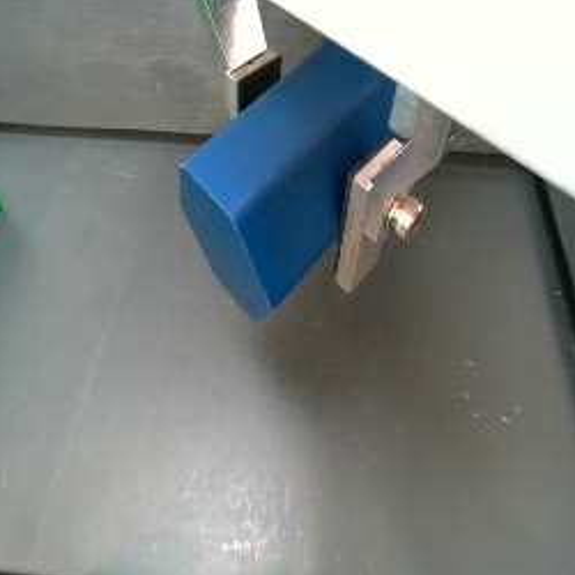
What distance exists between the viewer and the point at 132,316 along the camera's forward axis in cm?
20.2

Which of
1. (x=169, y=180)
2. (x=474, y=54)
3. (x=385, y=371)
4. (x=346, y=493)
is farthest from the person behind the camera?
(x=169, y=180)

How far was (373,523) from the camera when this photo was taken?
0.503 ft

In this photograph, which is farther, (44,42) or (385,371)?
(44,42)

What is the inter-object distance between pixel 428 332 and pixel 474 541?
0.07 metres

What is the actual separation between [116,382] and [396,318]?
0.494 feet

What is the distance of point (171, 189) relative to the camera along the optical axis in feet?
0.80

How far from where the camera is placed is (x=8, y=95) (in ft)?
0.88

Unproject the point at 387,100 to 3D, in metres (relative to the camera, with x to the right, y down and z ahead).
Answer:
(0.038, -0.053, 0.136)

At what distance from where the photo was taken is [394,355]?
186mm

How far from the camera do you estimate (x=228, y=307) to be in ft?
0.66

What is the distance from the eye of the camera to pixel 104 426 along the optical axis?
0.17 meters

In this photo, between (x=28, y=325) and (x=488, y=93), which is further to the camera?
(x=28, y=325)

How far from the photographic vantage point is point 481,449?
165 millimetres

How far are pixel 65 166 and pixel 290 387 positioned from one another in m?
0.21

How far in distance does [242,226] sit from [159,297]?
11.9 cm

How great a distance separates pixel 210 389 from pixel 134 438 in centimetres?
4.0

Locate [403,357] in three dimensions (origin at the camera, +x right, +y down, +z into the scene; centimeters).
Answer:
(5.9, 2.7, 18.5)

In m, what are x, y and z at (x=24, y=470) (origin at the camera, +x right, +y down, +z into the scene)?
(-0.126, 0.066, 0.167)

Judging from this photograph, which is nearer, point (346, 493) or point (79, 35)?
point (346, 493)

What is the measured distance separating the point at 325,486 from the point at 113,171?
214 millimetres

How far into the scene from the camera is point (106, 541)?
0.15 meters

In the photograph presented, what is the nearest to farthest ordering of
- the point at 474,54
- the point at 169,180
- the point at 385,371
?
1. the point at 474,54
2. the point at 385,371
3. the point at 169,180
